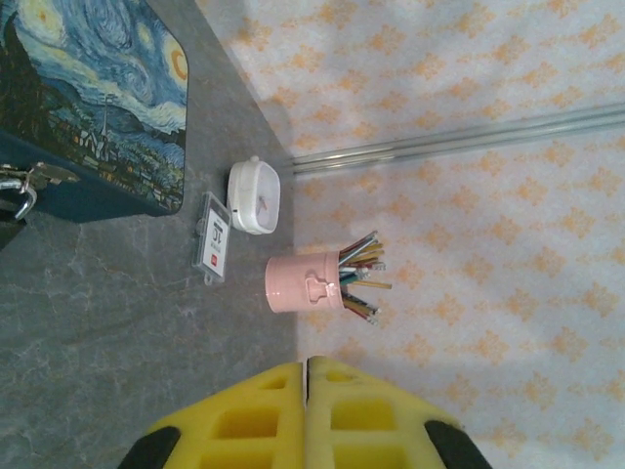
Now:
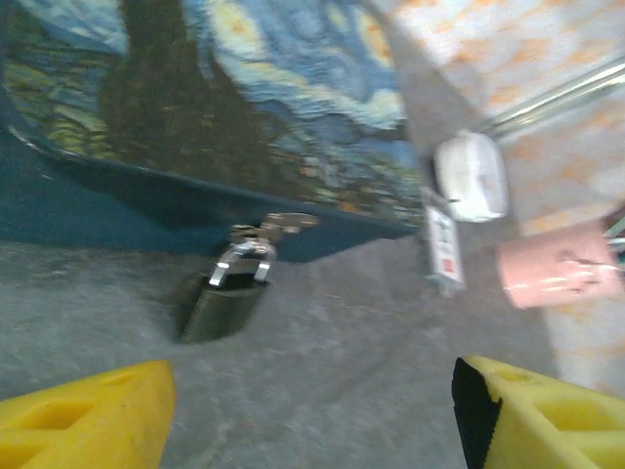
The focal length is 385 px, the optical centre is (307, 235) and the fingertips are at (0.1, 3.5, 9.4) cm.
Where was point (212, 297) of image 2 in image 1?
out of view
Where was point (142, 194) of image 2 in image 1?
out of view
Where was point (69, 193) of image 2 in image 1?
out of view
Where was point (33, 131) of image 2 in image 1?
out of view
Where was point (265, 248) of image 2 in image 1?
[27, 191]
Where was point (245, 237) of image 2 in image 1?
[10, 177]
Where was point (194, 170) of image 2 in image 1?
out of view
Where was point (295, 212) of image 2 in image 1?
[56, 165]
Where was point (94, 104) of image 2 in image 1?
out of view
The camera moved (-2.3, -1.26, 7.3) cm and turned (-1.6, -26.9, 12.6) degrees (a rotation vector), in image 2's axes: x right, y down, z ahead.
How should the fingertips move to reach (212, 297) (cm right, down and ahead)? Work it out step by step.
In image 1: out of view, so can't triangulate
Estimated depth ≈ 14.7 cm
Right of the camera = (x − centre x) × depth / focal length = (212 − 307) × 14.7 / 385 = -3.6 cm
Down from the camera = (y − centre y) × depth / focal length = (297 − 235) × 14.7 / 385 = 2.4 cm
Offset = (right, down, depth) − fingertips = (-3.6, 2.4, 14.7) − (0.1, 3.5, 9.4) = (-3.7, -1.1, 5.3) cm
If I closed now, would that point be between the fingertips? no
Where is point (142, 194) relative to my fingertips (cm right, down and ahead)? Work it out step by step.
In image 1: out of view, so can't triangulate
Estimated depth ≈ 10.1 cm
Right of the camera = (x − centre x) × depth / focal length = (142 − 307) × 10.1 / 385 = -4.3 cm
Down from the camera = (y − centre y) × depth / focal length = (194 − 235) × 10.1 / 385 = -1.1 cm
Offset = (right, down, depth) − fingertips = (-4.3, -1.1, 10.1) − (0.1, 3.5, 9.4) = (-4.4, -4.6, 0.7) cm
If I closed now, would that point be between the fingertips? no
